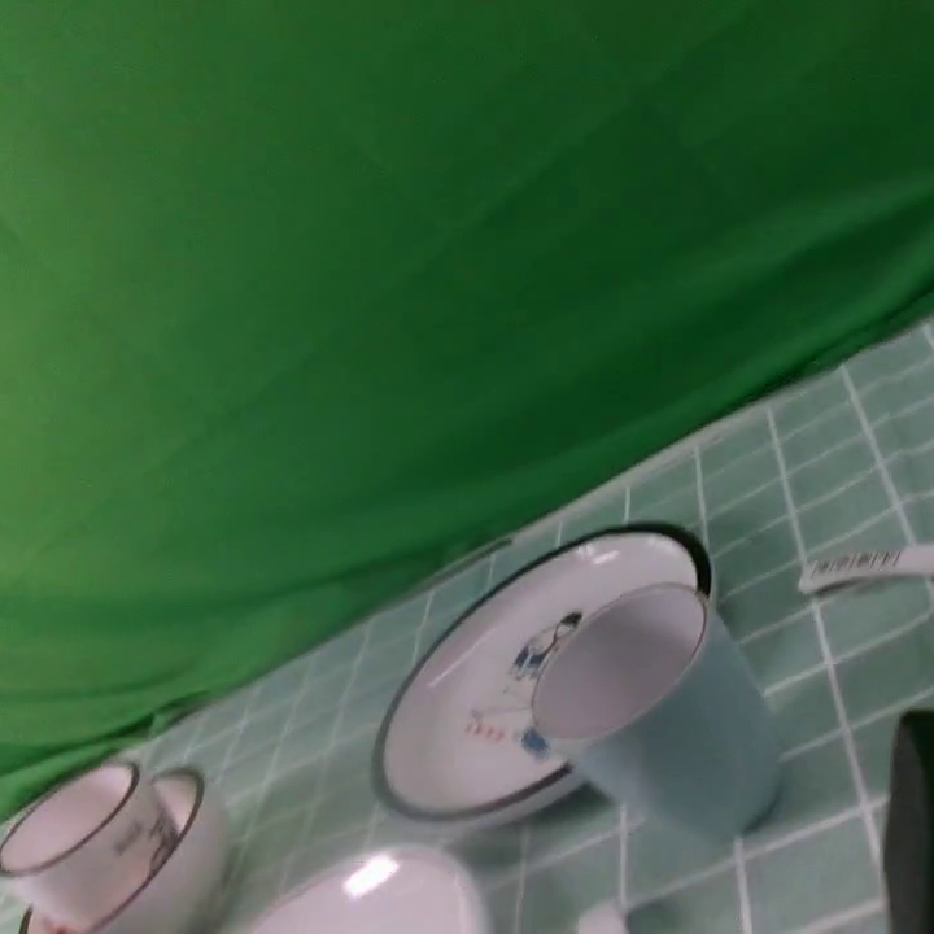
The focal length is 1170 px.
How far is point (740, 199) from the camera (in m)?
0.652
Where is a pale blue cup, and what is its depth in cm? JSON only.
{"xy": [659, 760], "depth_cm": 38.6}
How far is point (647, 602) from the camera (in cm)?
42.4
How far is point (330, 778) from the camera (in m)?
0.617
